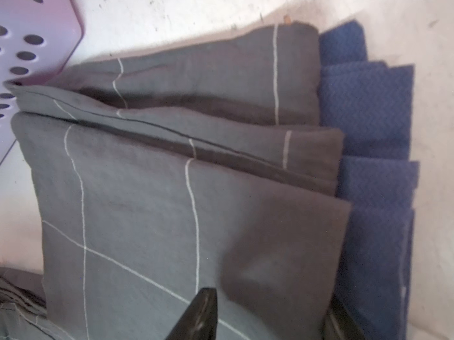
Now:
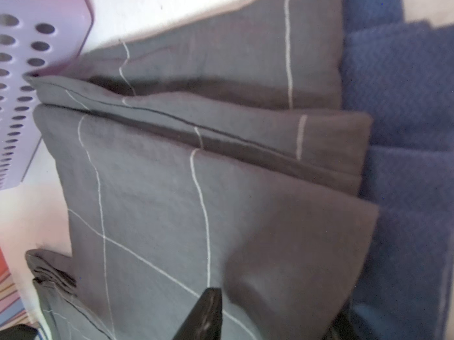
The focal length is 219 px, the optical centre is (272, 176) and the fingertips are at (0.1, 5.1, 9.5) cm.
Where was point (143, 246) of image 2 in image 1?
[129, 255]
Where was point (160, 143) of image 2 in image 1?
[154, 153]
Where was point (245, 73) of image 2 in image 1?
[237, 93]
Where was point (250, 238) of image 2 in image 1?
[240, 241]
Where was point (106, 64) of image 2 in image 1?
[99, 77]
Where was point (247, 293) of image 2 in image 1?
[237, 293]
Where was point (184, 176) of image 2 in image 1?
[178, 184]
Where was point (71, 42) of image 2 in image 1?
[59, 54]
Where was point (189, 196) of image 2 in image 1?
[181, 203]
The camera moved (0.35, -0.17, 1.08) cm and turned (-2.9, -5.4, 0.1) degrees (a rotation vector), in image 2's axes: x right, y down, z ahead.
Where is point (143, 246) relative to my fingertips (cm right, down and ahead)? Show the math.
Match in image 1: (129, 255)
Lens distortion: small
With the camera's turn undone = (129, 255) rotated by (2.9, 5.4, -0.1) degrees = (159, 239)
Parallax in x = 159 - 143 = 16 px
Pixels from centre = 159 - 272 = -113 px
Depth = (focal length · move right - pixels from centre · move ahead) / parallax = (219 · 0.35 - (-113) · 1.08) / 16 = (76.65 - (-122.04)) / 16 = 198.69 / 16 = 12.4 cm
Right of the camera ≈ -7.3 cm
Down from the camera ≈ 3.7 cm
Offset = (right, down, depth) - fingertips = (-7.3, 3.7, 12.4) - (0.1, 5.1, 9.5) = (-7.4, -1.4, 2.9) cm
Between the fingers? no
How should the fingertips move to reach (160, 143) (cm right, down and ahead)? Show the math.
Match in image 1: (154, 153)
Lens distortion: small
With the camera's turn undone = (154, 153) rotated by (2.9, 5.4, -0.1) degrees = (179, 143)
Parallax in x = 179 - 160 = 19 px
Pixels from centre = 179 - 272 = -93 px
Depth = (focal length · move right - pixels from centre · move ahead) / parallax = (219 · 0.35 - (-93) · 1.08) / 19 = (76.65 - (-100.44)) / 19 = 177.09 / 19 = 9.3 cm
Right of the camera = (x - centre x) · depth / focal length = (160 - 272) · 9.3 / 219 = -4.8 cm
Down from the camera = (y - centre y) · depth / focal length = (143 - 176) · 9.3 / 219 = -1.4 cm
Offset = (right, down, depth) - fingertips = (-4.8, -1.4, 9.3) - (0.1, 5.1, 9.5) = (-4.9, -6.5, -0.2) cm
Between the fingers? no
